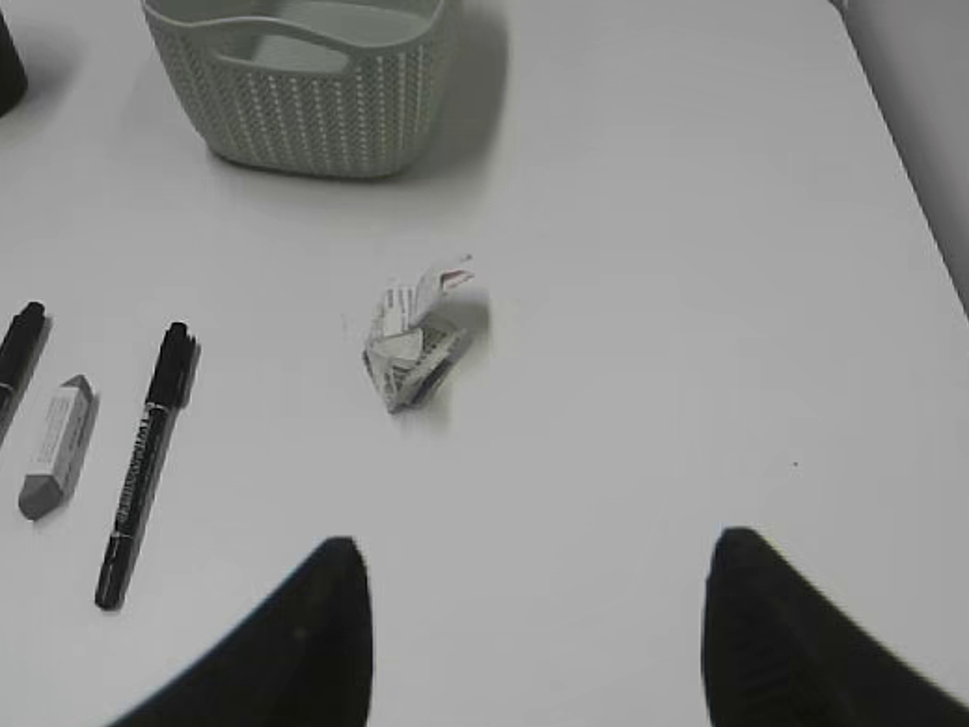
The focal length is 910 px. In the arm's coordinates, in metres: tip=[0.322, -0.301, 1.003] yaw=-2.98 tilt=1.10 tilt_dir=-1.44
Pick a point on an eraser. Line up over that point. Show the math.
Eraser: at (54, 465)
Going straight down, the gripper lands: below the image
Offset right in the image ≈ -0.179 m
Offset up in the image ≈ 0.159 m
Image right, in the arm's axes = (cos(yaw), sin(yaw)) = (cos(-2.98), sin(-2.98)) = (-0.987, -0.161)
Image up, in the arm's axes = (-sin(yaw), cos(yaw)) = (0.161, -0.987)
Move = offset right × image right + offset up × image up = -0.179 × (-0.987, -0.161) + 0.159 × (0.161, -0.987) = (0.202, -0.128) m
Target = tip + move = (0.322, -0.301) + (0.202, -0.128) = (0.524, -0.429) m
Distance to move = √(0.202² + (-0.128)²) = 0.239 m
Lined up to begin with (within 0.02 m)? 0.239 ≥ 0.02, so no
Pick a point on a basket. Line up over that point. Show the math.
Basket: at (323, 88)
Going straight down, the gripper lands: below the image
Offset right in the image ≈ -0.092 m
Offset up in the image ≈ 0.346 m
Image right, in the arm's axes = (cos(yaw), sin(yaw)) = (cos(-2.98), sin(-2.98)) = (-0.987, -0.161)
Image up, in the arm's axes = (-sin(yaw), cos(yaw)) = (0.161, -0.987)
Move = offset right × image right + offset up × image up = -0.092 × (-0.987, -0.161) + 0.346 × (0.161, -0.987) = (0.147, -0.327) m
Target = tip + move = (0.322, -0.301) + (0.147, -0.327) = (0.469, -0.628) m
Distance to move = √(0.147² + (-0.327)²) = 0.359 m
Lined up to begin with (within 0.02 m)? 0.359 ≥ 0.02, so no
